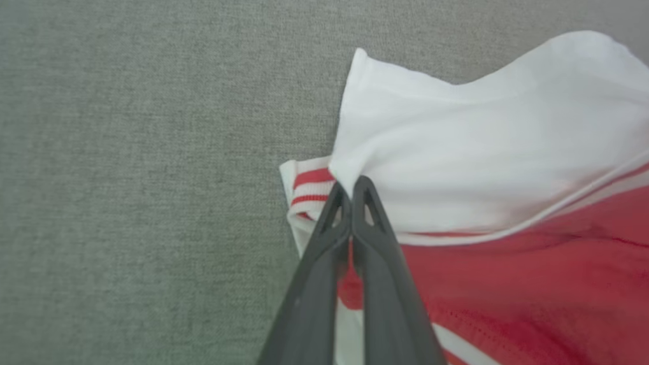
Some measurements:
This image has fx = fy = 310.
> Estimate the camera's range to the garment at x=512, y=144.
0.151 meters
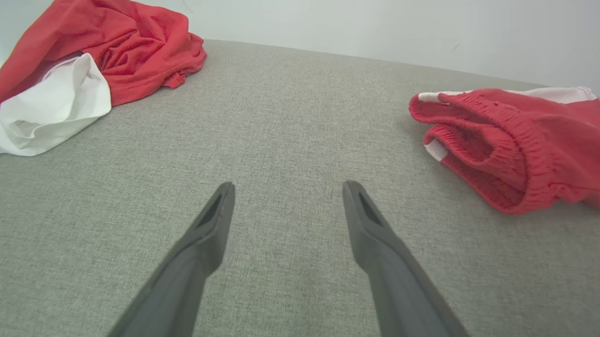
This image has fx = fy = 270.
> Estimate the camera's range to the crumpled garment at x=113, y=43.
0.272 meters
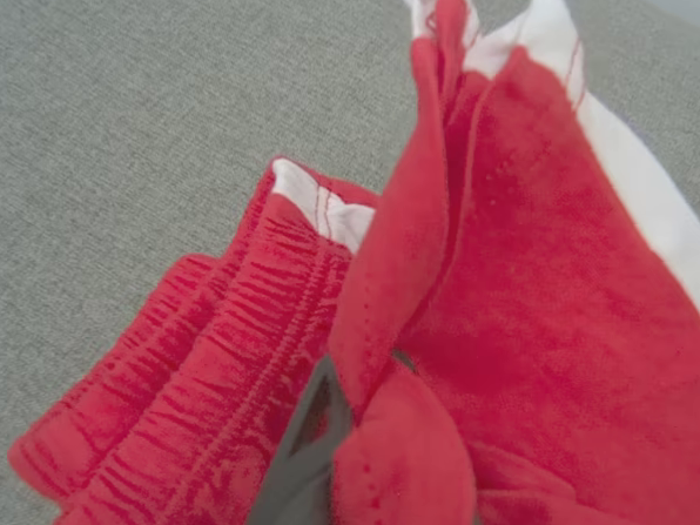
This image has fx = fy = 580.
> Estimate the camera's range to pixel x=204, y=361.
0.116 meters
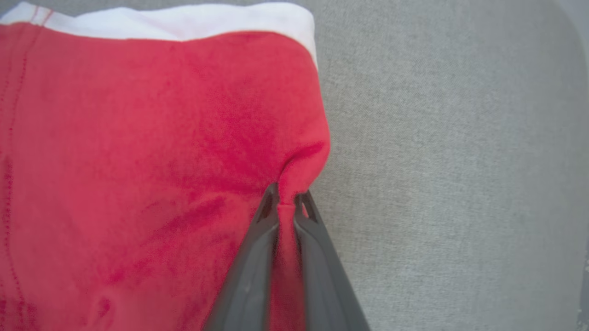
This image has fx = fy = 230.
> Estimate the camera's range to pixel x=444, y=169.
0.161 meters
